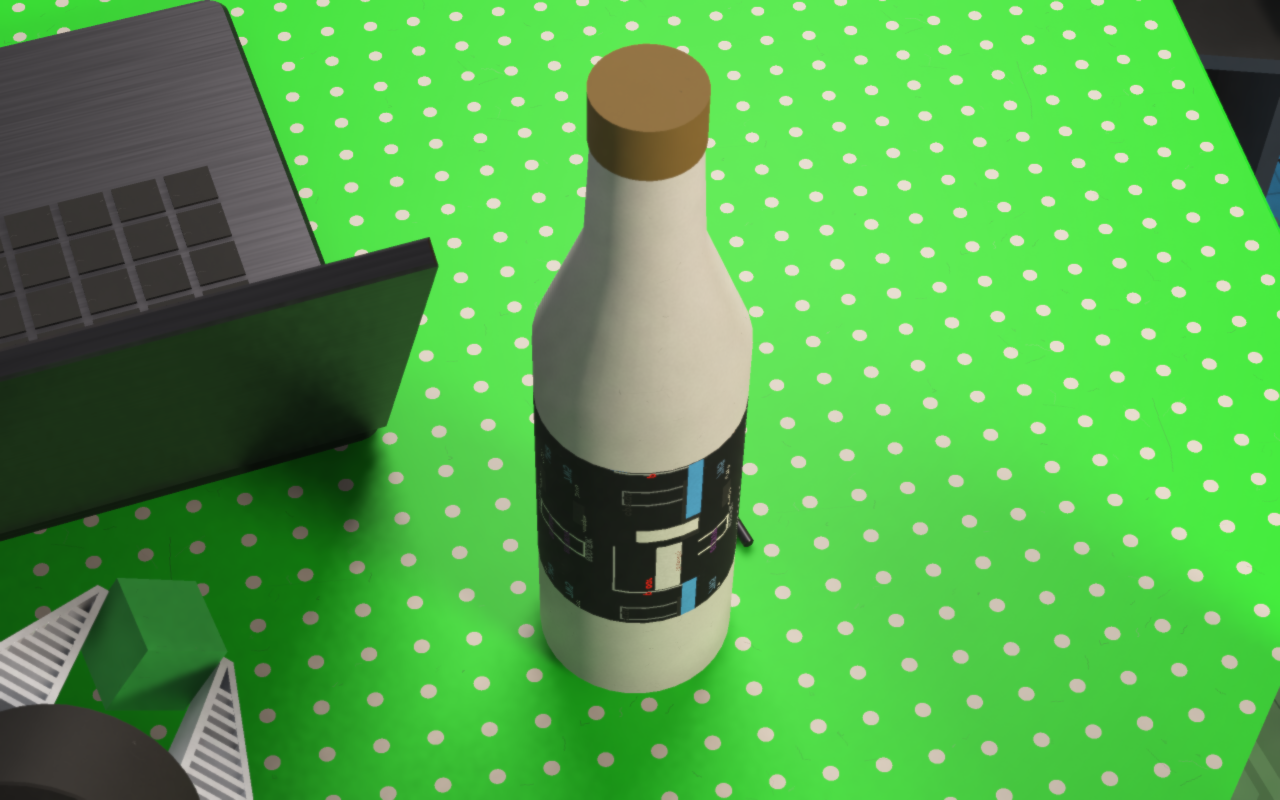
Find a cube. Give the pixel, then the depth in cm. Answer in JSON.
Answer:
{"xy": [152, 645], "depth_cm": 62.1}

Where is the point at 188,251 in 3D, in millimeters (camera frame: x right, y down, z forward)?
(-157, -52, 830)

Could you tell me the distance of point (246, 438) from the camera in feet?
2.42

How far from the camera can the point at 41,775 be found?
1.781 feet

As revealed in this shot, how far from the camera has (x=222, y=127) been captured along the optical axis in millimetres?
867

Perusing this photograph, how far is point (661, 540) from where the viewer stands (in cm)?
67.4

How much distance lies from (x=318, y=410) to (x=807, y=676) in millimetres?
172

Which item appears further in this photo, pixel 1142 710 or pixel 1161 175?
pixel 1161 175

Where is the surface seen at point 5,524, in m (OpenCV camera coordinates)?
(-0.199, 0.039, 0.750)

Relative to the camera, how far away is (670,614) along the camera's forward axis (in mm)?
706

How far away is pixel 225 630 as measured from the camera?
750 millimetres

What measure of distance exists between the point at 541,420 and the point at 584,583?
0.207 ft

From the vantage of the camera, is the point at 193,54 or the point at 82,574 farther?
the point at 193,54

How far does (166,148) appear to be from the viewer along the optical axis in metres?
0.86

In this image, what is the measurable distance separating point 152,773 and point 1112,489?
0.36 metres

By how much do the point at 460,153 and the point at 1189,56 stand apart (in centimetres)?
28.2

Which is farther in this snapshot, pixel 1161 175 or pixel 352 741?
pixel 1161 175

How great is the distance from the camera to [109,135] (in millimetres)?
864
